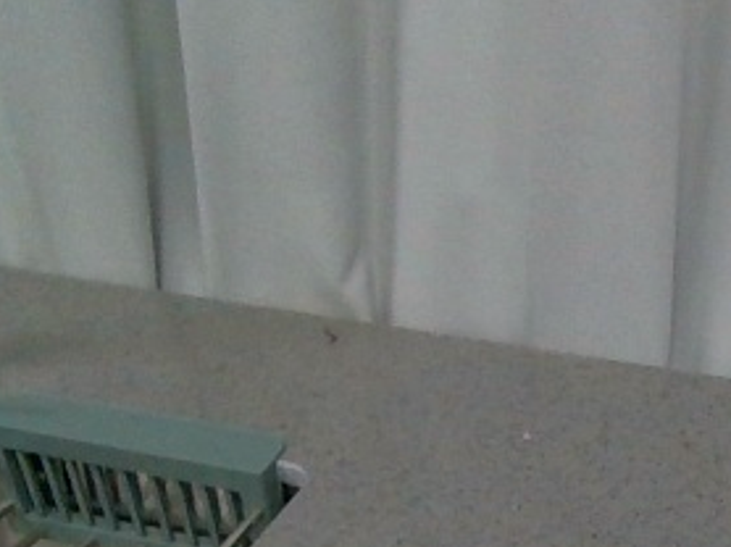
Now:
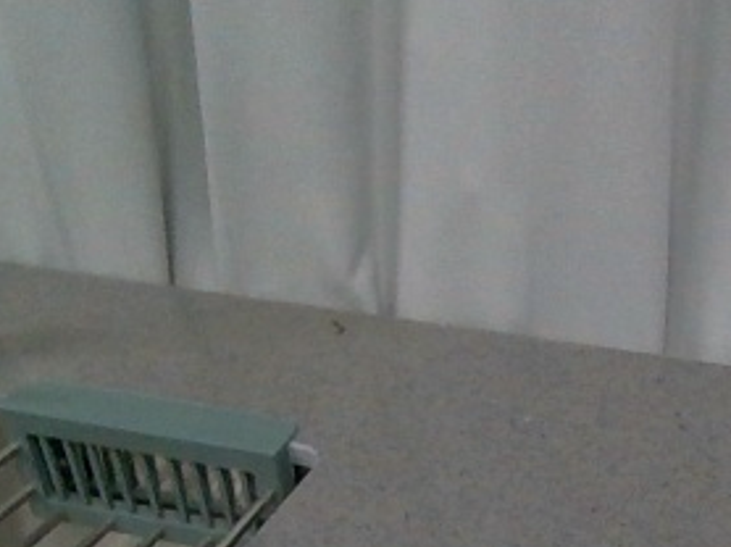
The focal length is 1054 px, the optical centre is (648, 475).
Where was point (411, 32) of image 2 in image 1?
[407, 30]
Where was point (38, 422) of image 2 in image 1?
[14, 436]
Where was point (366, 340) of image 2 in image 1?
[360, 349]
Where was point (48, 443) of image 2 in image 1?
[26, 457]
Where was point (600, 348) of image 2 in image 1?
[603, 359]
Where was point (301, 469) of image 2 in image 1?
[289, 488]
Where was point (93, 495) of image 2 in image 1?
[73, 511]
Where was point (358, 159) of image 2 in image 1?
[352, 161]
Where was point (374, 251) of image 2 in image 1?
[369, 256]
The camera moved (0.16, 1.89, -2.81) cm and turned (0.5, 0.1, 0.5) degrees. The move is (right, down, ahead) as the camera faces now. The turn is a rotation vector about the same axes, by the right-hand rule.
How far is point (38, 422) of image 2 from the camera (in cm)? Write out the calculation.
In image 1: (14, 436)
Lens distortion: small
With the camera's turn undone = (14, 436) rotated by (-0.5, -0.1, -0.5) degrees = (11, 451)
Parallax in y = 451 - 422 = 29 px
Pixels from centre = 451 - 475 = -24 px
Depth = (focal length × move down - pixels from centre × move ahead) / parallax = (1054 × 1.89 - (-24) × (-2.81)) / 29 = (1992.06 - 67.44) / 29 = 1924.62 / 29 = 66.4 cm
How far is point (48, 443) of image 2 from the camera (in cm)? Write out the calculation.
In image 1: (26, 457)
Lens distortion: small
With the camera's turn undone = (26, 457) rotated by (-0.5, -0.1, -0.5) degrees = (23, 472)
Parallax in y = 472 - 443 = 29 px
Pixels from centre = 472 - 475 = -3 px
Depth = (focal length × move down - pixels from centre × move ahead) / parallax = (1054 × 1.89 - (-3) × (-2.81)) / 29 = (1992.06 - 8.43) / 29 = 1983.63 / 29 = 68.4 cm
